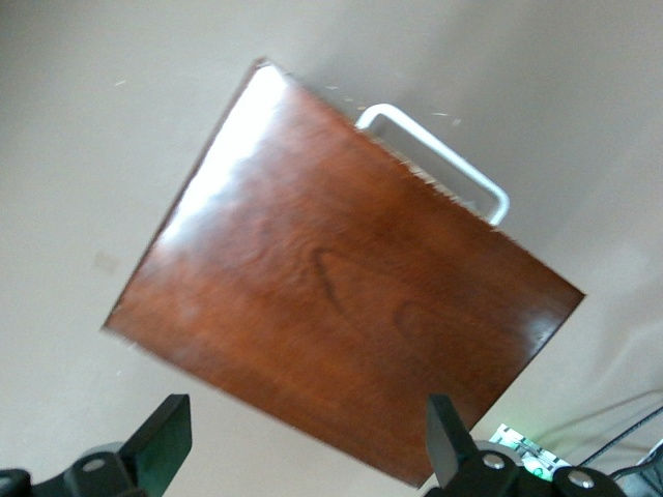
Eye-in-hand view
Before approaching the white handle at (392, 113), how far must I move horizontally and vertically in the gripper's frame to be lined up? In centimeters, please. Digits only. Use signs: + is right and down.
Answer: [8.1, -20.6]
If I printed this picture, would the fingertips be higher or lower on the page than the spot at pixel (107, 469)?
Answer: higher
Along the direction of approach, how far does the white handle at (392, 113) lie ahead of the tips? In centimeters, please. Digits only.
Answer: 35.6
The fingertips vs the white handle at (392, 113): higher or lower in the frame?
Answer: lower
